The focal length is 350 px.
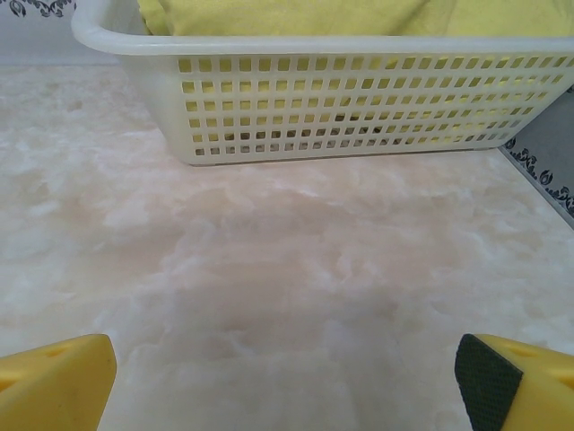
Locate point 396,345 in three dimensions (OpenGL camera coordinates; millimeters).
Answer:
(56, -65, -180)

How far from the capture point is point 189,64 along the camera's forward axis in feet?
0.588

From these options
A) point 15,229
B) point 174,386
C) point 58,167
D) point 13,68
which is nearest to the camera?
point 174,386

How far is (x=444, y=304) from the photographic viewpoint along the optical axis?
199 millimetres

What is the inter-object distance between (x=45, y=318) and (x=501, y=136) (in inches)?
13.38

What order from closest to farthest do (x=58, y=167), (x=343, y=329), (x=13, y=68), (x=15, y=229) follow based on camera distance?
(x=343, y=329)
(x=15, y=229)
(x=58, y=167)
(x=13, y=68)

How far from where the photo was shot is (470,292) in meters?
0.206

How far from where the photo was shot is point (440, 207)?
0.254 meters

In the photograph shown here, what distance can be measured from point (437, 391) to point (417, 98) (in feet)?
0.566

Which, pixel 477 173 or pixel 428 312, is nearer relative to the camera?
pixel 428 312

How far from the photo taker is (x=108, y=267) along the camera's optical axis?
200 mm

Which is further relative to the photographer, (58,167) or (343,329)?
(58,167)

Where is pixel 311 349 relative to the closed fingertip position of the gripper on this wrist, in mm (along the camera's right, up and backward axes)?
(12, -30, -83)

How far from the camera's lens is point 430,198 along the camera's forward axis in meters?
0.259

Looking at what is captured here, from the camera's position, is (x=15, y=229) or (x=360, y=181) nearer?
(x=15, y=229)

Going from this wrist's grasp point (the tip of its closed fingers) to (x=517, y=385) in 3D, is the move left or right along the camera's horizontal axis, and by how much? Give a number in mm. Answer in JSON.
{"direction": "right", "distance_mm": 46}

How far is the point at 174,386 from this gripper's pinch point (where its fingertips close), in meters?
0.093

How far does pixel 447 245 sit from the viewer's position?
229 mm

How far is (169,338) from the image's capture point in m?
0.174

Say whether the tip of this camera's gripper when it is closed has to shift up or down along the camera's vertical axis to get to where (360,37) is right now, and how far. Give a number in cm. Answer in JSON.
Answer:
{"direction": "up", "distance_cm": 12.8}

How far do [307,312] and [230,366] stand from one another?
49 mm

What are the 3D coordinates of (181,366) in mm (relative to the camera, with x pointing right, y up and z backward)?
(-50, -69, -165)

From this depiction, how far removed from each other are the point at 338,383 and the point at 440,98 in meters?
0.187

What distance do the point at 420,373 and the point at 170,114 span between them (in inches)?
7.78

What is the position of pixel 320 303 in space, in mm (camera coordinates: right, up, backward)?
(18, -46, -194)

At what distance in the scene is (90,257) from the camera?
20.4 cm

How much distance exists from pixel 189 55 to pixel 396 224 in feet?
0.533
